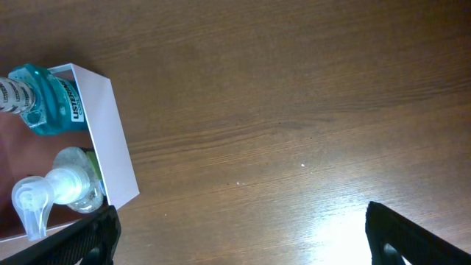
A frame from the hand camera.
1. In order to align with the blue mouthwash bottle, should the arm translate left or right? Tell me briefly.
Left.
2. what depth is the blue mouthwash bottle at
Tell me briefly.
Maybe 24.5 centimetres.
